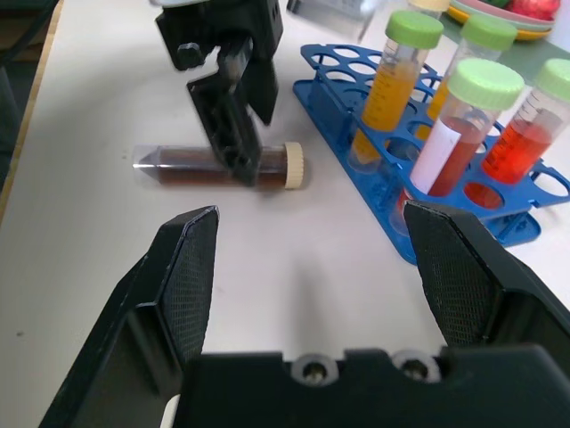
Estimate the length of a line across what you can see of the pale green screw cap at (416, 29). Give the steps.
Actual size ≈ 3.0 cm
Endpoints: (388, 22), (439, 36)
Size in the image = √((439 − 388)² + (36 − 22)²) = 53 px
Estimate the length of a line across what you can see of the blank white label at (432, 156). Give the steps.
Actual size ≈ 1.4 cm
Endpoints: (422, 150), (444, 163)
Size in the image = √((444 − 422)² + (163 − 150)²) = 26 px
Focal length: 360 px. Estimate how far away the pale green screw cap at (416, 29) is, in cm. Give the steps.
Depth = focal length × actual size ÷ size in the image = 360 × 3.0 ÷ 53 = 20.4 cm
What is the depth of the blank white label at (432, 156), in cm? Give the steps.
Depth = focal length × actual size ÷ size in the image = 360 × 1.4 ÷ 26 = 19.4 cm
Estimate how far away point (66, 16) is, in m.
0.40
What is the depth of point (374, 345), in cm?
18.4
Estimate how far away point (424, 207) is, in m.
0.09
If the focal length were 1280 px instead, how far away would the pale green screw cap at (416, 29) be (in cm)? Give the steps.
Depth = focal length × actual size ÷ size in the image = 1280 × 3.0 ÷ 53 = 72.5 cm
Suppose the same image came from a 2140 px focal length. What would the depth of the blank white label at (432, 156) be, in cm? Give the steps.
Depth = focal length × actual size ÷ size in the image = 2140 × 1.4 ÷ 26 = 115.2 cm
